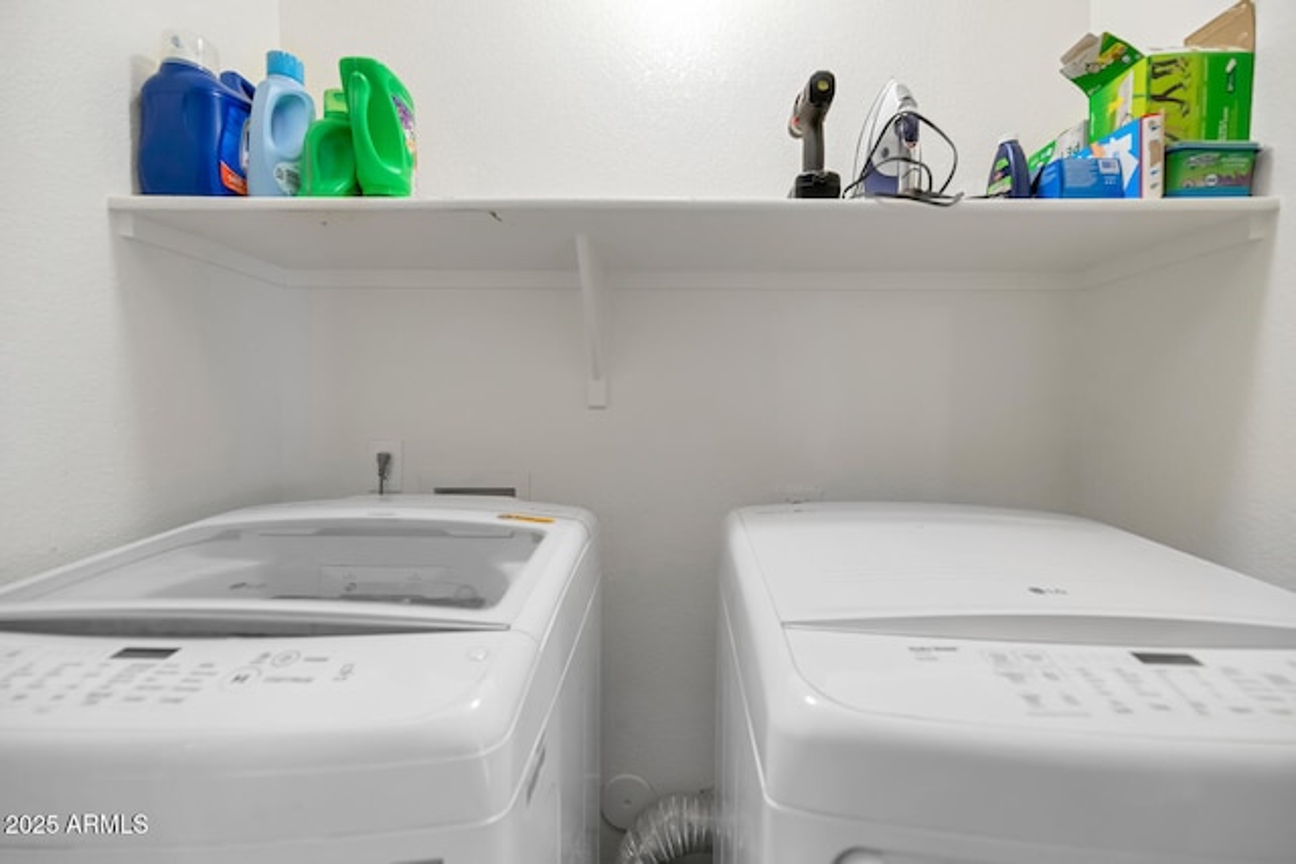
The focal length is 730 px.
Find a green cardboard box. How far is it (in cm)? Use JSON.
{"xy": [1181, 96], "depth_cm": 122.2}
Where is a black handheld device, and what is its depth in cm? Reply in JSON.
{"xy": [813, 138], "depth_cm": 134.2}
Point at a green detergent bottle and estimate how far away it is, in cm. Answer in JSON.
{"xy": [379, 126], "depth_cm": 127.6}
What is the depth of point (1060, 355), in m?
1.637
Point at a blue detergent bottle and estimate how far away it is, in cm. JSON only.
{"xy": [191, 122], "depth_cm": 123.5}
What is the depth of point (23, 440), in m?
1.068
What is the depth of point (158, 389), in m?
1.304
